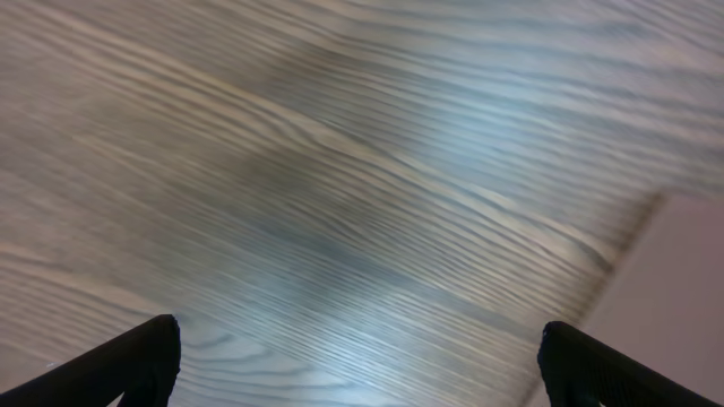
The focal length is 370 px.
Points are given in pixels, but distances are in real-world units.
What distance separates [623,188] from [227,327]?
10.97 inches

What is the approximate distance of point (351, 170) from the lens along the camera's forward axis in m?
0.233

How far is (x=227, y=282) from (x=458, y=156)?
0.578ft

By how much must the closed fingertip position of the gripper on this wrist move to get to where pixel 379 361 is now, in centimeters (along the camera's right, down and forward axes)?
(1.2, 7.7, 16.5)

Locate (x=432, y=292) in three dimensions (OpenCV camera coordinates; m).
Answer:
(0.046, 0.059, 0.247)

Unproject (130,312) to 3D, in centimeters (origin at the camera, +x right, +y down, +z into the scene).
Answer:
(-16.8, 7.8, 26.3)

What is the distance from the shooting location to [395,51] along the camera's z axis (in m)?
0.218

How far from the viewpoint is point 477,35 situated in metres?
0.214

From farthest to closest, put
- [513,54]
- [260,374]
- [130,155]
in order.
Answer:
1. [260,374]
2. [130,155]
3. [513,54]

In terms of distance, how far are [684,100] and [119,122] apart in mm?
349

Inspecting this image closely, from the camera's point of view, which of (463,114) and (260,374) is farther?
(260,374)

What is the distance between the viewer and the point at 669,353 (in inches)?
9.65

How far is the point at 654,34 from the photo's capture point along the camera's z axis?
0.684 feet

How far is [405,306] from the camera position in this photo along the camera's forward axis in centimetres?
25.0

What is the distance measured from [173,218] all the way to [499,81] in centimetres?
22.7

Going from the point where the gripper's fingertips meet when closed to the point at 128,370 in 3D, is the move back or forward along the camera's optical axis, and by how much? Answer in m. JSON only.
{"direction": "back", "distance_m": 0.020}

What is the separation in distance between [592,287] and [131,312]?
320 mm

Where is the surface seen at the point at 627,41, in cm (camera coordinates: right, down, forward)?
(15.2, -9.5, 21.0)

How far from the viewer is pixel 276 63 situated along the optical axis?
223mm

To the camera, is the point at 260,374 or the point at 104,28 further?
the point at 260,374

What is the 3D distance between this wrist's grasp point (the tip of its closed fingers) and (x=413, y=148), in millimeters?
153

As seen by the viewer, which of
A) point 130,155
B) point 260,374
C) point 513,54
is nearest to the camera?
point 513,54

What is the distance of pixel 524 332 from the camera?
249mm

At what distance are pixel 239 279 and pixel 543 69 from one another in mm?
236

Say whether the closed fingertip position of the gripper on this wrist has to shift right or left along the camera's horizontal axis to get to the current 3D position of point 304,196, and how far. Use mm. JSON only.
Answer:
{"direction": "left", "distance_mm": 37}

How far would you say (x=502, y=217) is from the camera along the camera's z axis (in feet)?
0.768
